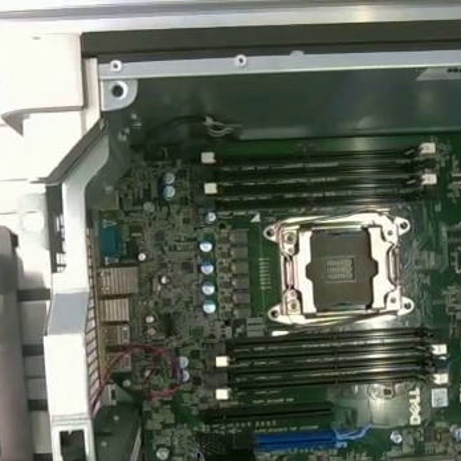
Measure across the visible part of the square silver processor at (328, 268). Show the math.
True size ≈ 8.1 cm
Edge pixels: (281, 271), (398, 266)
Size in the image = √((398 − 281)² + (271 − 266)²) = 117 px
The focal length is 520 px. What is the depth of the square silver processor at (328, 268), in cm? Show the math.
Distance from the camera = focal length × true size ÷ size in the image = 520 × 8.1 ÷ 117 = 36.0 cm
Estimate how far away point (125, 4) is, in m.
0.37
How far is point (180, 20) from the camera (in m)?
0.38
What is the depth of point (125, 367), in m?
0.34
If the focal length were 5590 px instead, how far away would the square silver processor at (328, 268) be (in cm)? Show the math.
Distance from the camera = focal length × true size ÷ size in the image = 5590 × 8.1 ÷ 117 = 387.0 cm
